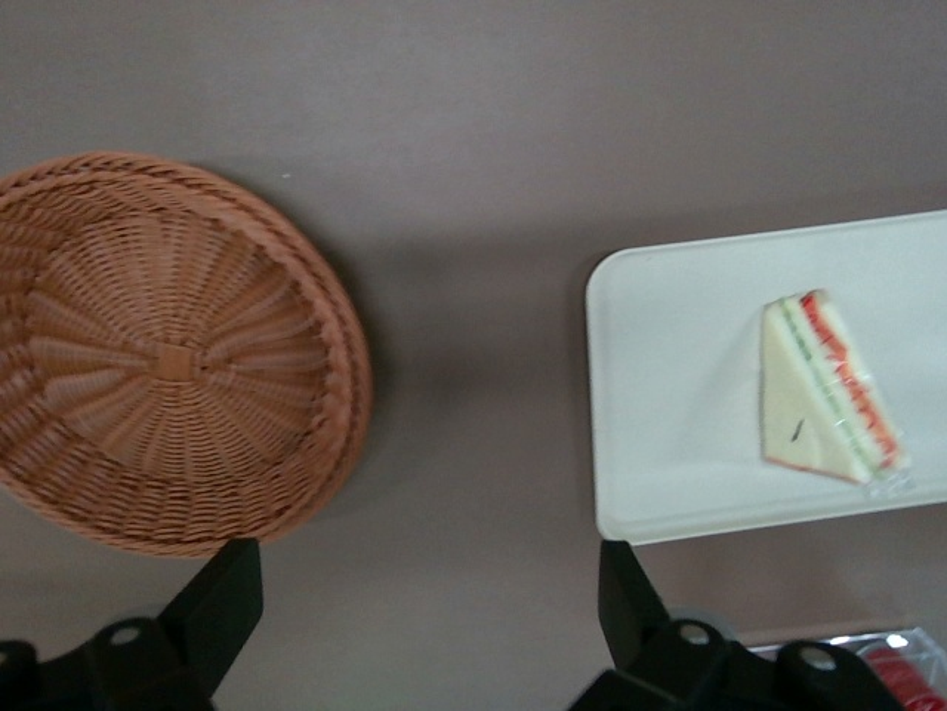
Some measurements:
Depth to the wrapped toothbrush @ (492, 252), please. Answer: No wrapped toothbrush in view
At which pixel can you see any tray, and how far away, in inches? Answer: (666, 446), 19.4 inches
